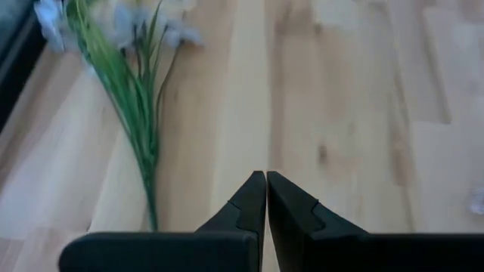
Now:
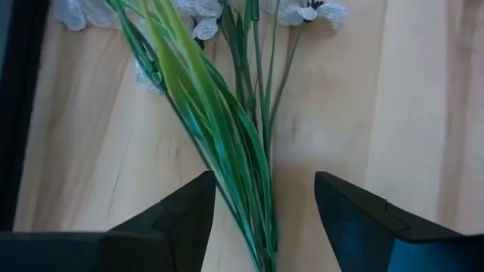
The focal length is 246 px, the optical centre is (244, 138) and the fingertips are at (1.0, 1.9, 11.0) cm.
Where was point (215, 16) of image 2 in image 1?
[131, 40]
